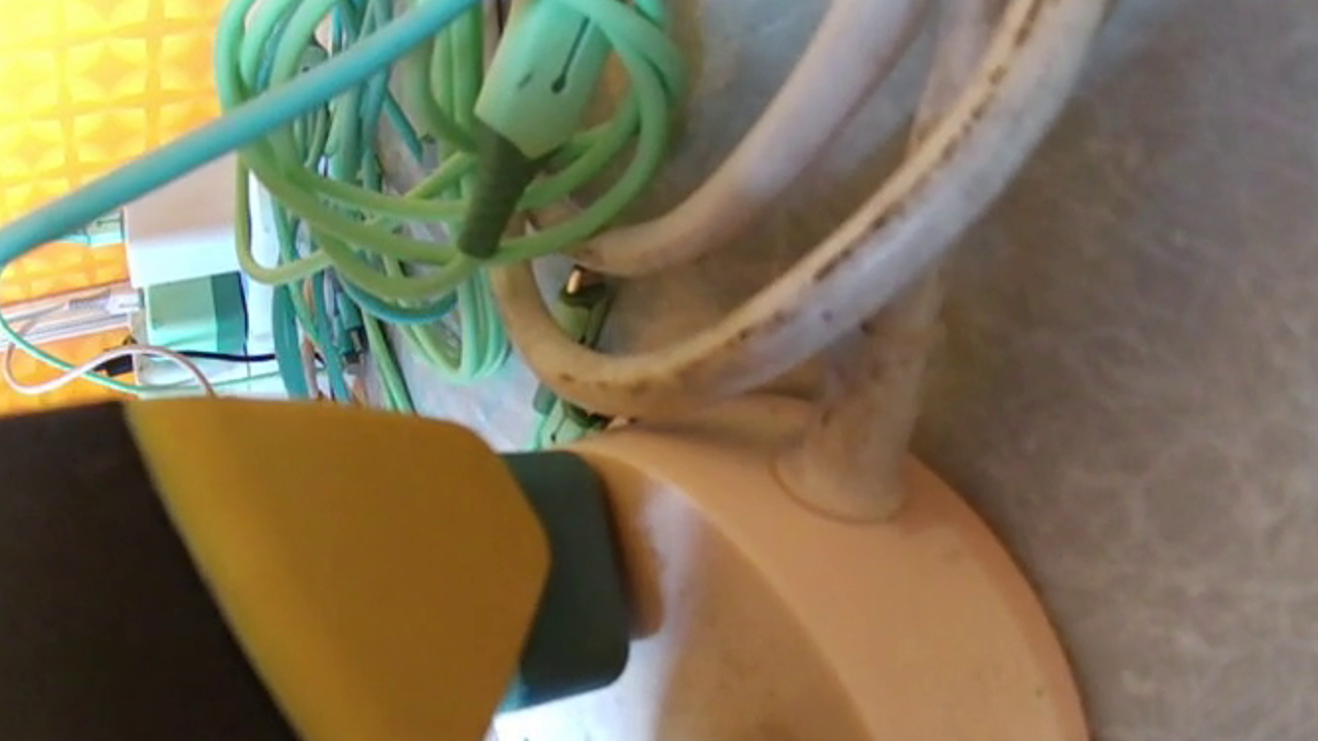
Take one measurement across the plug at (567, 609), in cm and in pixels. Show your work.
Actual span ≈ 2.6 cm
Opposite edges: (567, 697), (569, 454)
Span in pixels = sqrt((569 - 567)^2 + (697 - 454)^2) = 243 px
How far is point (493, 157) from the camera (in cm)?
10.2
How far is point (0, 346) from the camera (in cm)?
66.1
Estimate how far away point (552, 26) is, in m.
0.092
